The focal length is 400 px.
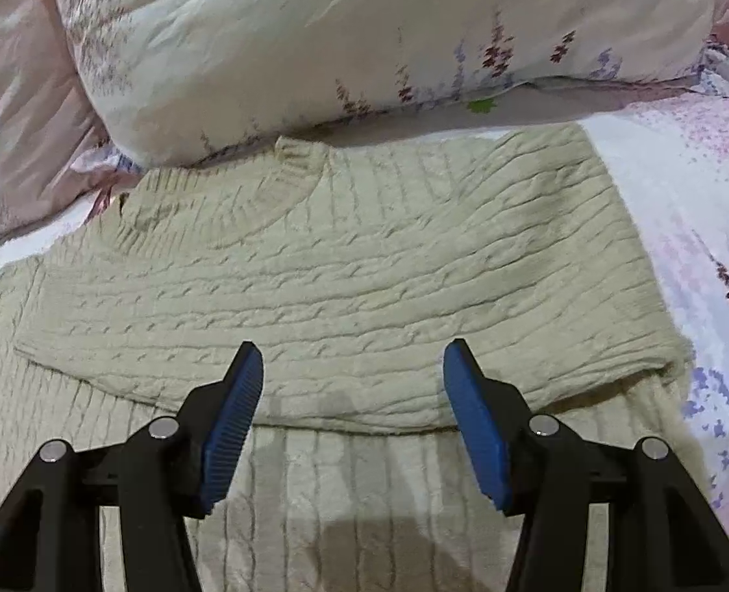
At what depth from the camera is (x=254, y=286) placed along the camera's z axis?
20.1cm

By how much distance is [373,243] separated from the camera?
199 millimetres

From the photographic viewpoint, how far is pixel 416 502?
132 millimetres

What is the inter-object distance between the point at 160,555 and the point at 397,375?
4.62 inches

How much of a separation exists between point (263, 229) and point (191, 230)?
0.060 m

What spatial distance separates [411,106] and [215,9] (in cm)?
15.0

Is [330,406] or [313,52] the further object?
[313,52]

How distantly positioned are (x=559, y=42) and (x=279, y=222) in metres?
0.217

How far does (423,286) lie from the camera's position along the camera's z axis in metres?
0.173

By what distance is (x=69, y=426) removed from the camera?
5.93 inches

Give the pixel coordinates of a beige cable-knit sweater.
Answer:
[344, 271]

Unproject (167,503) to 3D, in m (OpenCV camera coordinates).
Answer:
(-0.034, 0.038, 0.058)

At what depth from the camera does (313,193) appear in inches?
9.19

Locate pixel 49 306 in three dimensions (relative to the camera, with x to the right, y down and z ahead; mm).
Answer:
(-217, 14, 214)

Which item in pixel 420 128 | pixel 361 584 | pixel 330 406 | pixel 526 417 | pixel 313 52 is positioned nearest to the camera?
pixel 526 417

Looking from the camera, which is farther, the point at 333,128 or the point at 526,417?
the point at 333,128

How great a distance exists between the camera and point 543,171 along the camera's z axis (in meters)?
0.169

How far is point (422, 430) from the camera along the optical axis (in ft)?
0.479
